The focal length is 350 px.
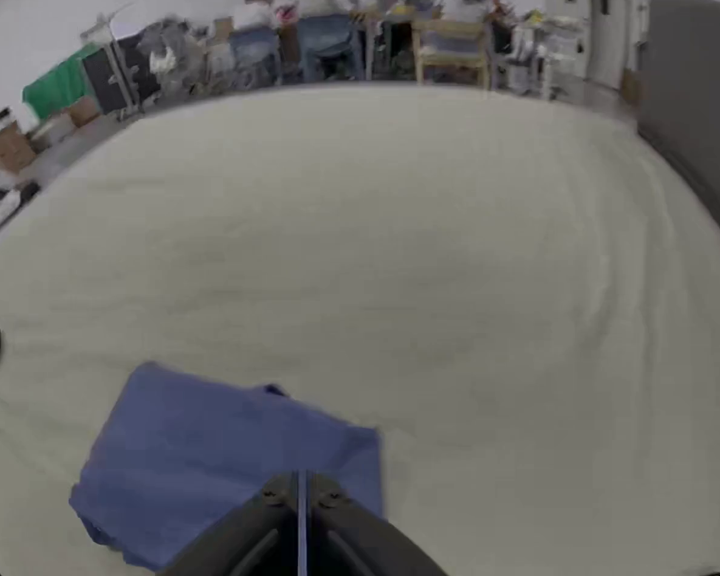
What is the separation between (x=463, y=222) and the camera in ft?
1.505

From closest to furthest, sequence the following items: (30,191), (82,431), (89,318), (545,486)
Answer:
(545,486)
(82,431)
(89,318)
(30,191)

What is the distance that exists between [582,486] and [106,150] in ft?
5.094

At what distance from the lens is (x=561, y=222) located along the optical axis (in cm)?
46.0

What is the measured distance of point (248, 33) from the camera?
2.605 meters

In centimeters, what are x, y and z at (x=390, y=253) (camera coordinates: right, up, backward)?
(3.7, 4.2, -41.8)

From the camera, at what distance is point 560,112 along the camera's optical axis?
90.2 centimetres

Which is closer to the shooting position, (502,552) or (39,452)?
(502,552)

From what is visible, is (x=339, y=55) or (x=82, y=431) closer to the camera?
(x=82, y=431)

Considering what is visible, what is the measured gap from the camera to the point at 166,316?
1.191ft

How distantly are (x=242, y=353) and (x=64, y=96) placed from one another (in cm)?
974.0

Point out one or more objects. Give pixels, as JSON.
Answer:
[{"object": "shirt", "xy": [211, 466]}]

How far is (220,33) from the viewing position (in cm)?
324.7

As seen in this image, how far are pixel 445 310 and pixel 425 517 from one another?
0.657 feet

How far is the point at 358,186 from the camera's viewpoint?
1.788ft

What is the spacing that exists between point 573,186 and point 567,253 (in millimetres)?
217

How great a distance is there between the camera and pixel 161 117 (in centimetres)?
121.9

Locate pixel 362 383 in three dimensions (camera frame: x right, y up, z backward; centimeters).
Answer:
(0.3, -8.2, -29.3)
